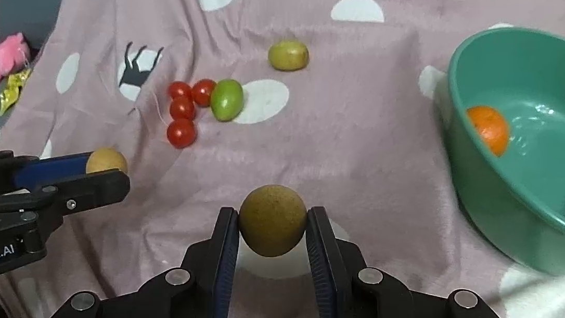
Horizontally in the photo, is the path from the red tomato at [182, 130] to the green bowl at [529, 78] to the right or to the left?
1) left
2) right
2
If the yellow-green fruit at [272, 214] marks the destination, how far should the green bowl at [529, 78] travel left/right, up/down and forward/back as the camera sees it?
1) left by 24 cm / down by 8 cm / back by 11 cm
2) left by 24 cm / up by 8 cm / back by 11 cm
3) right by 24 cm / up by 8 cm / back by 11 cm
4) right by 24 cm / down by 8 cm / back by 11 cm
1
Does the width of the yellow-green fruit at [272, 214] exceed 5.2 cm?
1) Yes
2) No
2
If the robot picked up the red tomato at [182, 130], which way would it have to carry it in the image to reach the yellow-green fruit at [272, 214], down or up?
1) up
2) down
2
Judging by depth from the camera, is the yellow-green fruit at [272, 214] farther or closer than the red tomato at [182, 130]?
1) closer
2) farther
1
